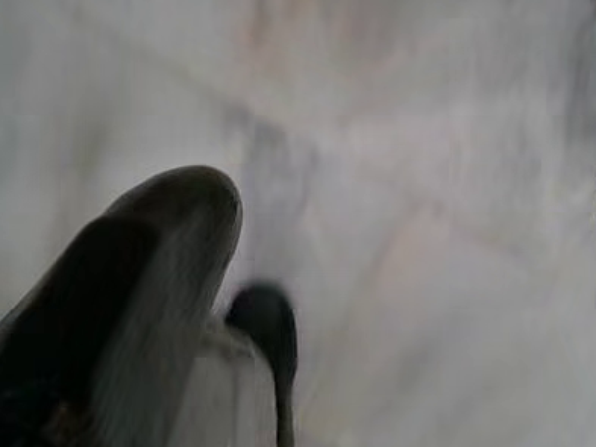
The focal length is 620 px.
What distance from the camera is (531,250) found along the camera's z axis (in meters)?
0.645

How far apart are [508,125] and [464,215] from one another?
4.30 inches

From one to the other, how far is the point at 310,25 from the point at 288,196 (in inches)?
7.29

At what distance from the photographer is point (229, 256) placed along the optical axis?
10.9cm

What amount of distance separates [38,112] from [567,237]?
1.904 feet

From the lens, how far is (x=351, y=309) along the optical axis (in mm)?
654

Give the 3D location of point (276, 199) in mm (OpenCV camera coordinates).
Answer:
(-21, -26, 656)

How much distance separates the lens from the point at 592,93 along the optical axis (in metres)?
0.636

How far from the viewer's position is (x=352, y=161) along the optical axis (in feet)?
2.137

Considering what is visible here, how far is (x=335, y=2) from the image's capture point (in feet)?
2.129

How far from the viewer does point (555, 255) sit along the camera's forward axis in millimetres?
643

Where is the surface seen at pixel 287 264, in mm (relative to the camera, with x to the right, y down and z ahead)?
(-10, 42, 657)

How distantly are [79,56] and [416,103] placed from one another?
14.28 inches

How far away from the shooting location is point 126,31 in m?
0.664

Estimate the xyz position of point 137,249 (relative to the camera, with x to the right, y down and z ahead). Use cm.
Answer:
(-1.8, 0.3, 7.1)

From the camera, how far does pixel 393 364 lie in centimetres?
65.5

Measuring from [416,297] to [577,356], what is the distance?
18.5 cm

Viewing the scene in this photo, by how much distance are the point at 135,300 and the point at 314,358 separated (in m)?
0.609
